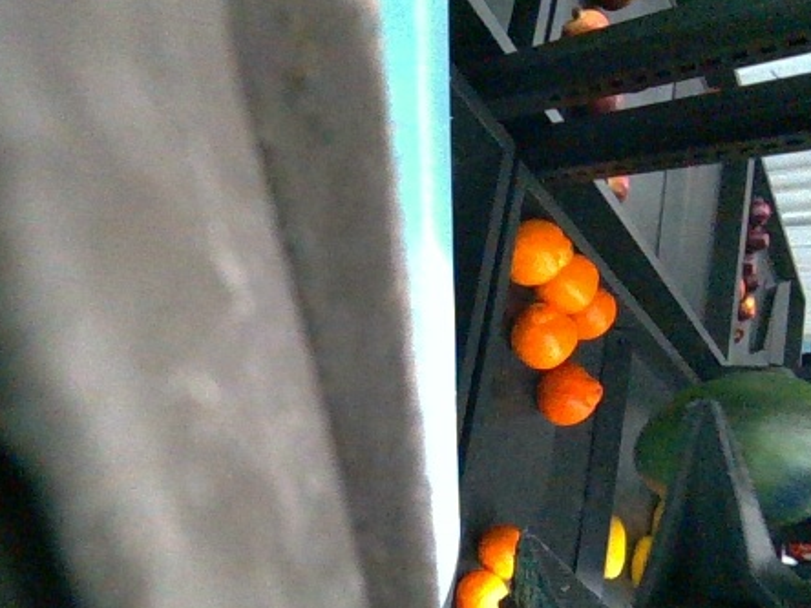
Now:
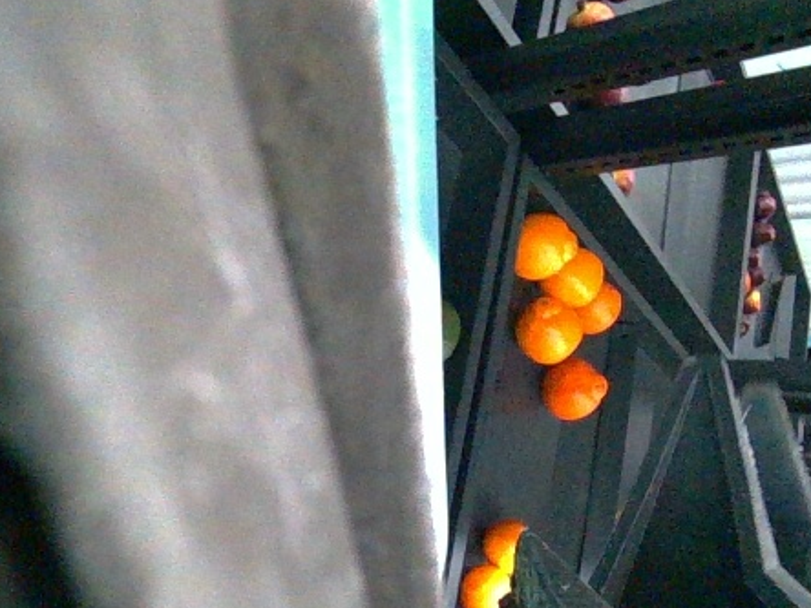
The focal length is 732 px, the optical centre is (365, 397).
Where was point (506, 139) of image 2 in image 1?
[501, 146]
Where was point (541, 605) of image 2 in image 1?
on the gripper
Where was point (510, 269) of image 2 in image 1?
[505, 274]
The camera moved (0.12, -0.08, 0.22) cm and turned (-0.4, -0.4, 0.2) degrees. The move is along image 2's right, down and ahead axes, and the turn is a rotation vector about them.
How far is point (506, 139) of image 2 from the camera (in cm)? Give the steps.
Same point in image 1: (501, 146)
Lens distortion: small
With the camera's turn undone = (501, 146) rotated by (0.4, 0.4, -0.2) degrees = (506, 139)
Disparity in x = 506 - 506 = 0 px, too small to triangulate
Depth ~ 88.7 cm
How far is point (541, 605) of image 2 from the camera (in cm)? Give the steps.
Same point in image 1: it moves with the camera, so can't triangulate
Depth ~ 8.1 cm
